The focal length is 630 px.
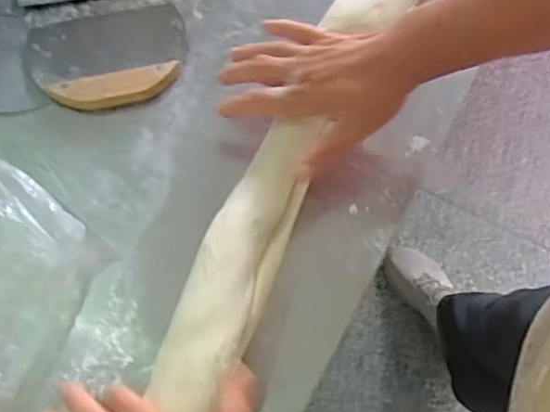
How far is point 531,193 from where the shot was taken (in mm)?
1437

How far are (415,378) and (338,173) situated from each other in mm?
831

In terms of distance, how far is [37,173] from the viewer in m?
0.568

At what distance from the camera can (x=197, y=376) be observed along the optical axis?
18.11 inches

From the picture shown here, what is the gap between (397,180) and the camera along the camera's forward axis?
58.7 cm

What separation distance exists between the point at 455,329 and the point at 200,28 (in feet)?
2.322

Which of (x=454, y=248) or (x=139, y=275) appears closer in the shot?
(x=139, y=275)

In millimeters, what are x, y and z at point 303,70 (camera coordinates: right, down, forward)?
(24, -112, 515)

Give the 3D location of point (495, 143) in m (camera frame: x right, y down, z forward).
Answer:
(0.497, -0.142, 1.434)

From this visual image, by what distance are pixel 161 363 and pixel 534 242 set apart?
112.1 cm

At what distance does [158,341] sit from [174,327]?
0.050 m

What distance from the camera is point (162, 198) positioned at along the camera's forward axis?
0.564 meters

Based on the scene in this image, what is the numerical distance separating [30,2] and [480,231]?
1.071m

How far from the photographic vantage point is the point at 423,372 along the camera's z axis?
128.7 cm

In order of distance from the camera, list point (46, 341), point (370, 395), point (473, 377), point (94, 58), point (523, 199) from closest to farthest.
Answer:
1. point (46, 341)
2. point (94, 58)
3. point (473, 377)
4. point (370, 395)
5. point (523, 199)

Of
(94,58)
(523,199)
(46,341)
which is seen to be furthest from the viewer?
(523,199)

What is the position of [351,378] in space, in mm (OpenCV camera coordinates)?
(152, 344, 1272)

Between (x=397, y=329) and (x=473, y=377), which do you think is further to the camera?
(x=397, y=329)

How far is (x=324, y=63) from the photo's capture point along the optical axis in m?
0.509

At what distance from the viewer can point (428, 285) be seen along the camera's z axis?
1.257 meters

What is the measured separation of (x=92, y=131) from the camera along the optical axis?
1.915 feet

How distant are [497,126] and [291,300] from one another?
3.394 feet

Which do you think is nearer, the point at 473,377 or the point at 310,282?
the point at 310,282
